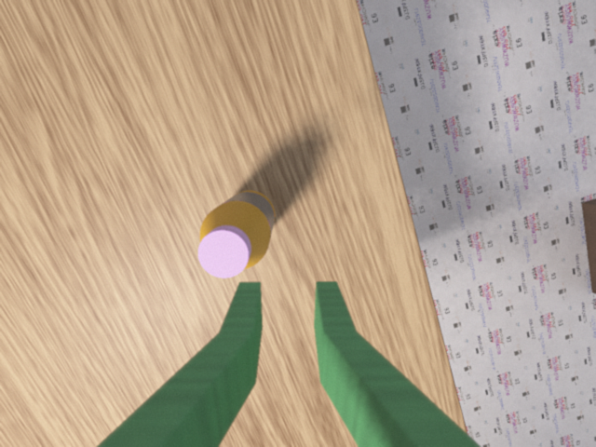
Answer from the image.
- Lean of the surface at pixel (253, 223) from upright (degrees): 27 degrees
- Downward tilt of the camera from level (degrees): 77 degrees
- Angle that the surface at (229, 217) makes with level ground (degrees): 63 degrees
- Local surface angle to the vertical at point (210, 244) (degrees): 90 degrees
